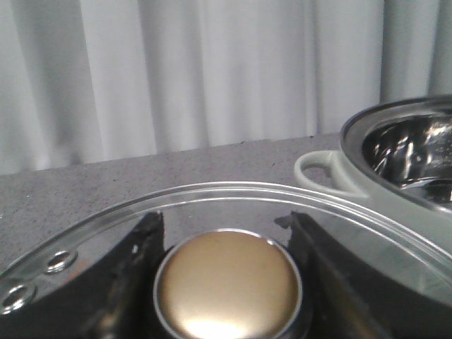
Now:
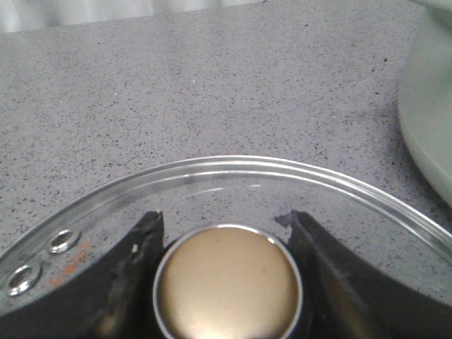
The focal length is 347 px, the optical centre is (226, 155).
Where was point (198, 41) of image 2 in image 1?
[192, 177]
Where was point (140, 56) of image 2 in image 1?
[147, 191]
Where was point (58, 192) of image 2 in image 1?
hidden
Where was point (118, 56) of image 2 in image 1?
[130, 192]
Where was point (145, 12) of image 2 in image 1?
[150, 152]
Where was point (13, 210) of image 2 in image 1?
hidden
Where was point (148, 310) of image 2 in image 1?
on the gripper
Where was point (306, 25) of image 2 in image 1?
[274, 164]
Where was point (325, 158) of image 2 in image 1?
hidden
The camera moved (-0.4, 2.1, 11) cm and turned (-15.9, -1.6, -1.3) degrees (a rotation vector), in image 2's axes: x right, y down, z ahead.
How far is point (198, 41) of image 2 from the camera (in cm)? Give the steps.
Same point in image 1: (192, 177)
Lens distortion: small
With the camera's turn undone = (192, 177) rotated by (15.9, 1.6, 1.3) degrees = (202, 79)
Parallax in y = 79 - 41 = 38 px
Pixels from centre = 79 - 155 = -76 px
Depth = (focal length × move down - pixels from centre × move ahead) / parallax = (347 × 2.1 - (-76) × 11) / 38 = (728.7 - (-836)) / 38 = 1564.7 / 38 = 41.2 cm
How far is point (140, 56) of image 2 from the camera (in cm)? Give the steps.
Same point in image 1: (147, 191)
Lens distortion: small
With the camera's turn undone = (147, 191) rotated by (15.9, 1.6, 1.3) degrees = (157, 92)
Parallax in y = 92 - 56 = 36 px
Pixels from centre = 92 - 155 = -63 px
Depth = (focal length × move down - pixels from centre × move ahead) / parallax = (347 × 2.1 - (-63) × 11) / 36 = (728.7 - (-693)) / 36 = 1421.7 / 36 = 39.5 cm
